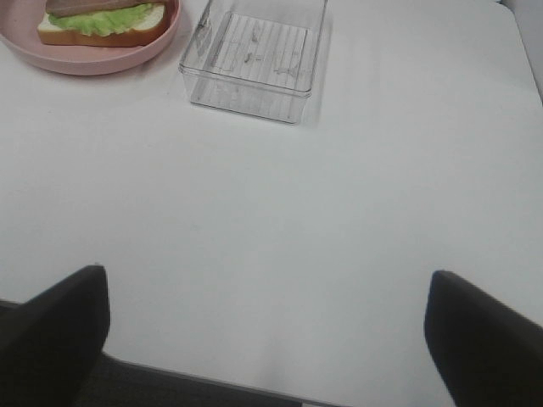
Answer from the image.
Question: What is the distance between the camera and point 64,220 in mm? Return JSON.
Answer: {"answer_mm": 356}

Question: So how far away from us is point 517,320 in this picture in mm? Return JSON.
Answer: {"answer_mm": 92}

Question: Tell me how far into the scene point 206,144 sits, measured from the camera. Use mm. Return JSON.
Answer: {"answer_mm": 418}

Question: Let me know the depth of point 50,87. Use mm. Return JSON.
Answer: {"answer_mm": 437}

